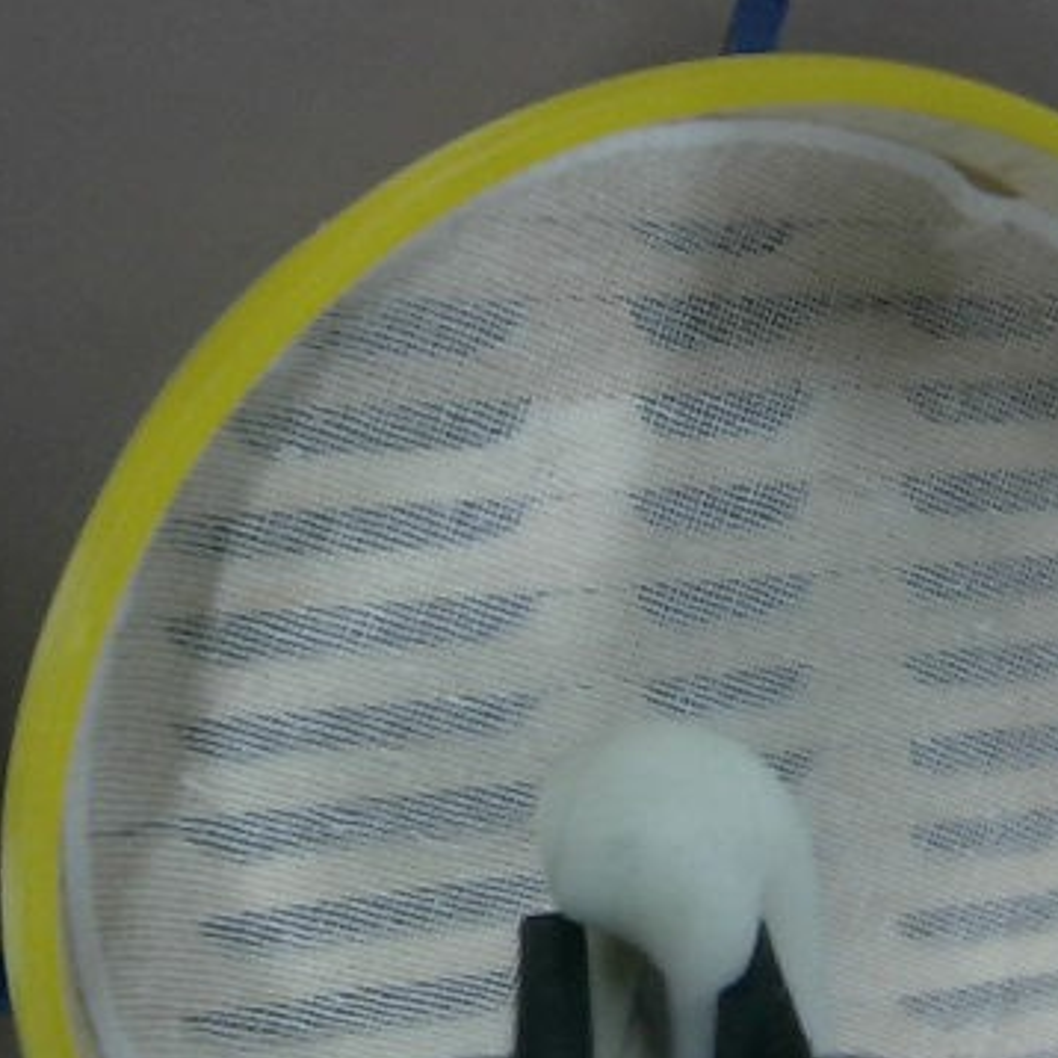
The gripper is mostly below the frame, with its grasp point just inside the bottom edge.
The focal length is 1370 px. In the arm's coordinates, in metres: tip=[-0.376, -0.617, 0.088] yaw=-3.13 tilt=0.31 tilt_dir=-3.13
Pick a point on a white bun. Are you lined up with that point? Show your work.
White bun: at (672, 843)
Going straight down, the gripper lands at: (643, 1011)
Gap right in the picture ~ 0.006 m
Gap up in the picture ~ 0.018 m
Picture right, in the arm's axes = (cos(yaw), sin(yaw)) = (cos(-3.13), sin(-3.13)) = (-1.000, -0.012)
Picture up, in the arm's axes = (-sin(yaw), cos(yaw)) = (0.012, -1.000)
Move = gap right * picture right + gap up * picture up = 0.006 * (-1.000, -0.012) + 0.018 * (0.012, -1.000) = (-0.006, -0.018) m
New position = tip + move = (-0.376, -0.617) + (-0.006, -0.018) = (-0.382, -0.635) m
Distance to move = sqrt((-0.006)**2 + (-0.018)**2) = 0.019 m
Lined up (within 0.02 m)? 0.019 < 0.02, so yes
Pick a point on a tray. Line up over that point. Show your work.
Tray: at (911, 542)
Going straight down, the gripper lands at: (643, 1011)
Gap right in the picture ~ 0.072 m
Gap up in the picture ~ 0.044 m
Picture right, in the arm's axes = (cos(yaw), sin(yaw)) = (cos(-3.13), sin(-3.13)) = (-1.000, -0.012)
Picture up, in the arm's axes = (-sin(yaw), cos(yaw)) = (0.012, -1.000)
Move = gap right * picture right + gap up * picture up = 0.072 * (-1.000, -0.012) + 0.044 * (0.012, -1.000) = (-0.071, -0.045) m
New position = tip + move = (-0.376, -0.617) + (-0.071, -0.045) = (-0.447, -0.662) m
Distance to move = sqrt((-0.071)**2 + (-0.045)**2) = 0.084 m
Lined up already (within 0.02 m)? 0.084 >= 0.02, so no
